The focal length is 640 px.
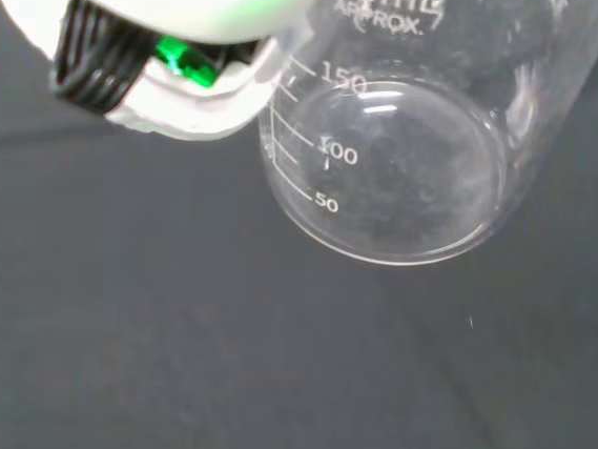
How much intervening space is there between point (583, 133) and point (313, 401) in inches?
8.65

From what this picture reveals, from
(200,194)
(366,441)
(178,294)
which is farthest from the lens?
(200,194)

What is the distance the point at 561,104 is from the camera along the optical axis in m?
0.355

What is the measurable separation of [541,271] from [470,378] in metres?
0.066

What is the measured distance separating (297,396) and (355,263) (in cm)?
6.7

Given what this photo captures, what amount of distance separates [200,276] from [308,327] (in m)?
0.048

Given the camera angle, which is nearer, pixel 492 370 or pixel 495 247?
pixel 492 370

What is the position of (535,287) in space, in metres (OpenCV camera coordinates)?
(0.097, 0.026, 0.264)

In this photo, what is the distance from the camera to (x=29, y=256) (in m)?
0.255

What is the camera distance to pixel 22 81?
0.333 meters

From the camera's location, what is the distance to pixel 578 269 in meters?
0.273

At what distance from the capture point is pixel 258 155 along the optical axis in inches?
12.14

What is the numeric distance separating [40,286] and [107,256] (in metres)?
0.027

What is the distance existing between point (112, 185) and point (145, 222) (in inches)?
1.09

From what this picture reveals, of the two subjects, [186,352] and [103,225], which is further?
[103,225]

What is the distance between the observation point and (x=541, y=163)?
0.323m

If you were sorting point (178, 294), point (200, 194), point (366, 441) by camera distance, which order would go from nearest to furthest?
point (366, 441) → point (178, 294) → point (200, 194)

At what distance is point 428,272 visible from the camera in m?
0.265

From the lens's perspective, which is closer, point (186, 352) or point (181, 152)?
point (186, 352)

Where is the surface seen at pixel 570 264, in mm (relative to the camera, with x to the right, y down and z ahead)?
(116, 17, 275)

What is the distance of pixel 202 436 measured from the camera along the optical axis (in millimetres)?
209

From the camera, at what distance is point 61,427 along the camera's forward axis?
20.8cm

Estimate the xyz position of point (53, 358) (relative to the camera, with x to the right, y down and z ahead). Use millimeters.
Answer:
(-85, 46, 225)
